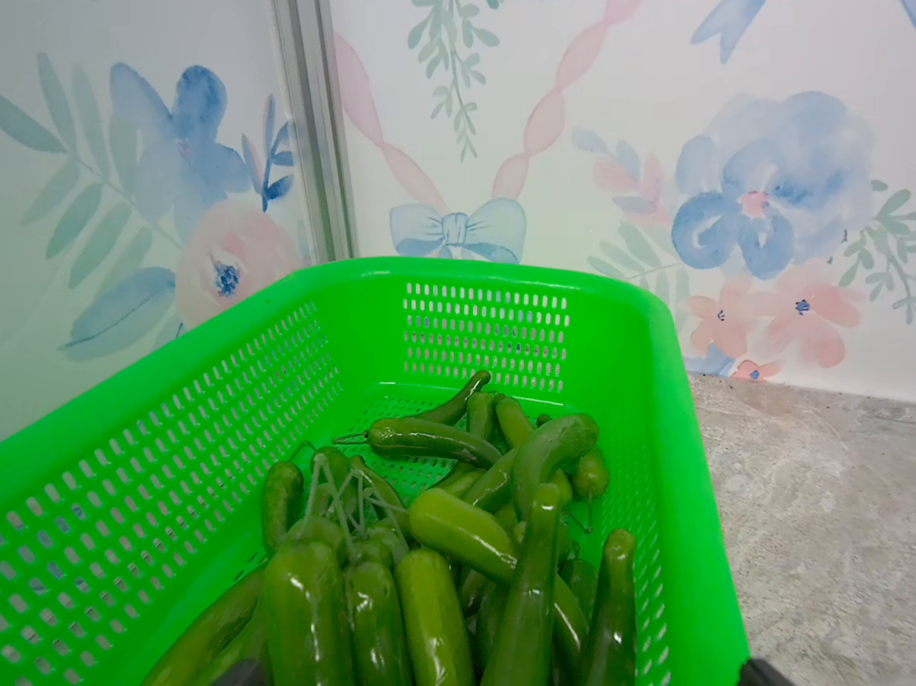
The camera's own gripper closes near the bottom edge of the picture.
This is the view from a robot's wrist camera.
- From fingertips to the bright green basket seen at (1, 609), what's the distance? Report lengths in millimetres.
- roughly 204 millimetres
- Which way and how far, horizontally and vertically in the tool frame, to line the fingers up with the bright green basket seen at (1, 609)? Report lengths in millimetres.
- left 185 millimetres, down 57 millimetres
